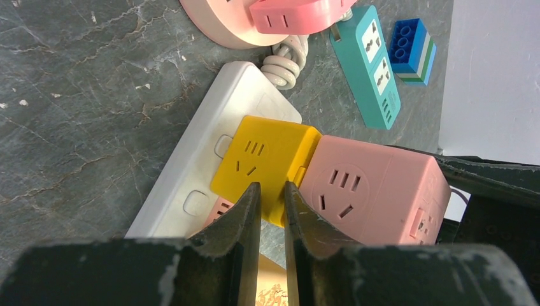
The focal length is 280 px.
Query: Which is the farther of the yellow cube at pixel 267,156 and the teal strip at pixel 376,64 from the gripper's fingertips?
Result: the teal strip
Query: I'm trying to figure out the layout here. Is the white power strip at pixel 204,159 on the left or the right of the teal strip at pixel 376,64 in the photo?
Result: left
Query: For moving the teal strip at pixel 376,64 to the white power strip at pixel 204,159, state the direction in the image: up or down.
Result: down
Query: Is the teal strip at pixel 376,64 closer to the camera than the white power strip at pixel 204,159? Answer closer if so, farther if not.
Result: farther
